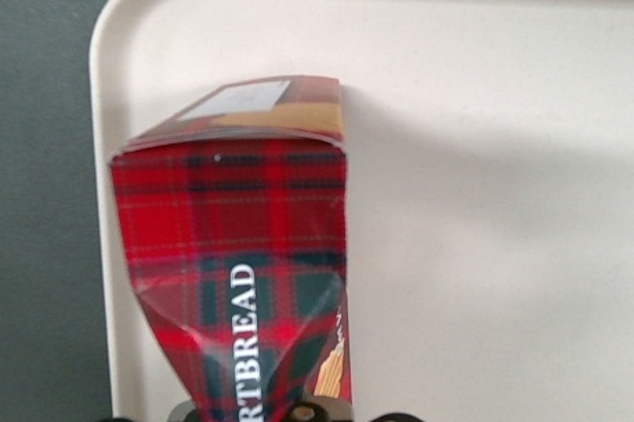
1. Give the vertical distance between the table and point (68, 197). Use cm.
Approx. 0.0cm
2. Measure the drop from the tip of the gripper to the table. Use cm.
Approx. 5.5cm
